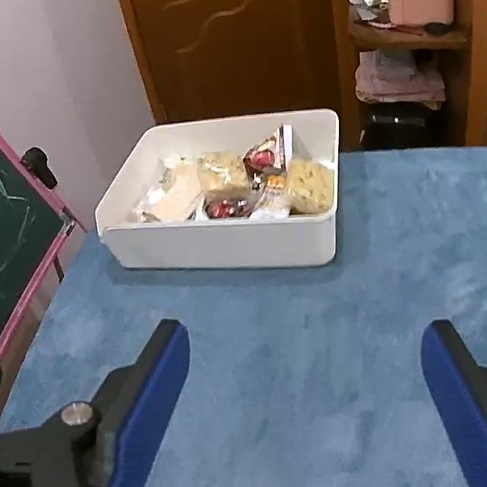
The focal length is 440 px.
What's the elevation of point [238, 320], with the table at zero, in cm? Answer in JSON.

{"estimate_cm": 0.0}

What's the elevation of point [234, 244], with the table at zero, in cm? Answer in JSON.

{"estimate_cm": 5.0}

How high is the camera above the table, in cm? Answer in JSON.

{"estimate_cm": 39.3}

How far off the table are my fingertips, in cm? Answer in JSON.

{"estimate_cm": 28.2}

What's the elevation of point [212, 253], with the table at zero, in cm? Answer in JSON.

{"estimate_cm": 3.5}

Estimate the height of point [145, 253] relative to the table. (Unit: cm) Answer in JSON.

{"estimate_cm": 3.4}

